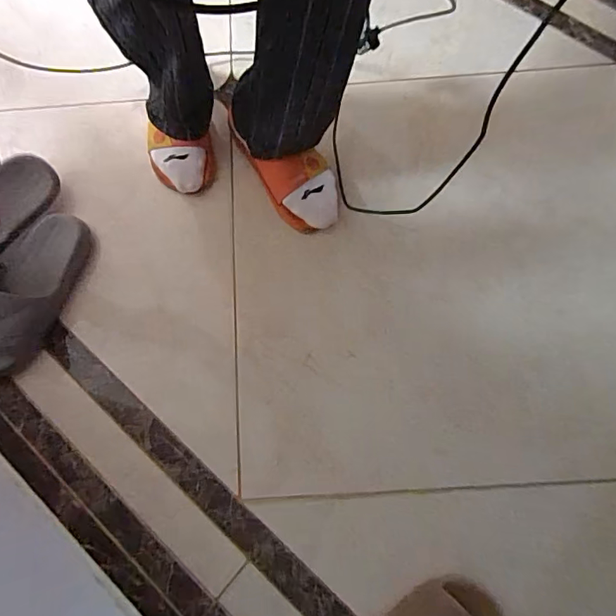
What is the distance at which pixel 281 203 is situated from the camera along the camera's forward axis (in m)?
0.74

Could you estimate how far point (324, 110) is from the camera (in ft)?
2.05

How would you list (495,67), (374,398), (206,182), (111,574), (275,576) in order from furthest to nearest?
1. (495,67)
2. (206,182)
3. (374,398)
4. (275,576)
5. (111,574)

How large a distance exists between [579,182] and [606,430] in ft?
1.28

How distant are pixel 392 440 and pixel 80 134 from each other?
0.69 m

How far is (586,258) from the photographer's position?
0.75 metres

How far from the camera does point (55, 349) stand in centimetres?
70.6

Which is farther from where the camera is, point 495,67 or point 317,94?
point 495,67

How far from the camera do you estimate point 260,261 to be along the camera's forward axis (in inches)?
28.06

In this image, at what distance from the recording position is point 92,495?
0.63 meters

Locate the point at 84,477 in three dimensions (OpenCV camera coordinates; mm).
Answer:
(-311, 235, 641)

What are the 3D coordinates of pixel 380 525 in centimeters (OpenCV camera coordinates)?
(9.2, 28.2, 61.7)

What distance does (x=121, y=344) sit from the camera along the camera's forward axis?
2.332ft

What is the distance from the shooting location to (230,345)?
692mm

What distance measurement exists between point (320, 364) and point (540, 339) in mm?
321

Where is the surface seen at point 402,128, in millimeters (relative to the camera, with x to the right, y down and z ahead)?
(158, -305, 813)

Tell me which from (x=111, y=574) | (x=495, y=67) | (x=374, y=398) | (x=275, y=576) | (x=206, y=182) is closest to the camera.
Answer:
(x=111, y=574)

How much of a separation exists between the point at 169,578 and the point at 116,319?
37.8 cm

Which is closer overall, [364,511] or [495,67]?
[364,511]

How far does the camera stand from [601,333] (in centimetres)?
70.9

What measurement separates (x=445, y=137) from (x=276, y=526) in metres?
0.64

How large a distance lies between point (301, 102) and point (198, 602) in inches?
25.50

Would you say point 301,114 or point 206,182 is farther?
point 206,182
